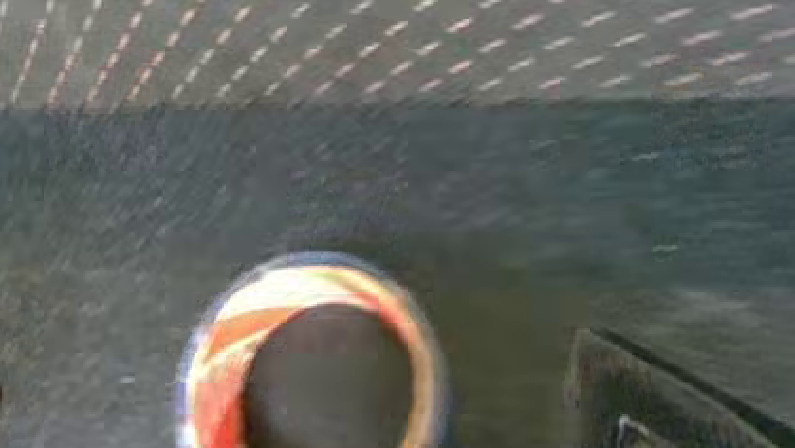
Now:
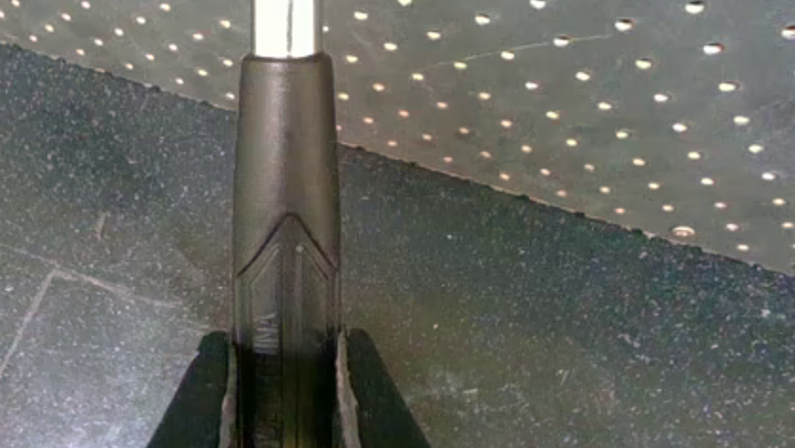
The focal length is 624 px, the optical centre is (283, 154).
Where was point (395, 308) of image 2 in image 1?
[611, 241]
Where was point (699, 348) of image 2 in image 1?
out of view
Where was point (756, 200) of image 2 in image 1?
out of view
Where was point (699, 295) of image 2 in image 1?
out of view
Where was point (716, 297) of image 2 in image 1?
out of view
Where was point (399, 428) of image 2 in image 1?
on the gripper
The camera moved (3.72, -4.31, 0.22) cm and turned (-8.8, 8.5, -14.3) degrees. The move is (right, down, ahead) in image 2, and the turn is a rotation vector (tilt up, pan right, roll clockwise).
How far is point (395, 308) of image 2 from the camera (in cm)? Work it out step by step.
Match in image 1: (611, 241)
Lens distortion: small
Corrected for the turn = (611, 241) rotated by (8.8, -8.5, 14.3) degrees = (480, 204)
Shift in y = 204 − 308 = -104 px
Pixels from centre = 204 − 154 = 50 px
Depth = (focal length × move down − pixels from centre × move ahead) ÷ shift = (624 × (-4.31) − 50 × 0.22) ÷ (-104) = (-2689.44 − 11) ÷ (-104) = -2700.44 ÷ (-104) = 26.0 cm
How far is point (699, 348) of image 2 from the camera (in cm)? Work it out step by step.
Match in image 1: out of view, so can't triangulate
Estimated depth ≈ 25.6 cm
